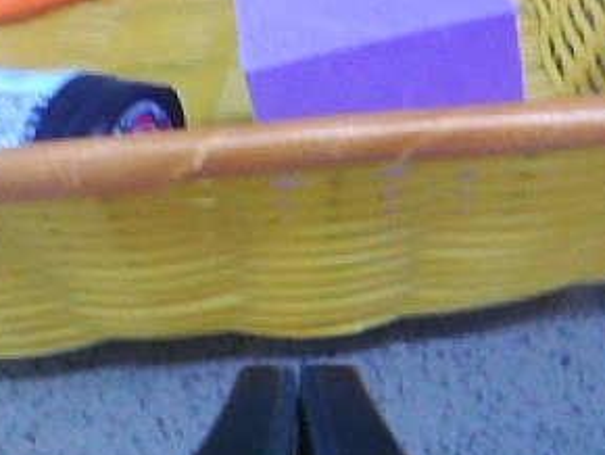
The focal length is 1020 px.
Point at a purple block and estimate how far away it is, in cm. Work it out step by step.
Location: (393, 21)
Edges: (241, 35), (515, 11)
Span in the image = sqrt((515 - 241)^2 + (35 - 11)^2) = 275 px
Physical span: about 6.2 cm
Depth = focal length * physical span / span in the image = 1020 * 6.2 / 275 = 23.0 cm
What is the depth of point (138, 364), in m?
0.256
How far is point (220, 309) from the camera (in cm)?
23.1
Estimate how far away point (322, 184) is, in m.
0.190
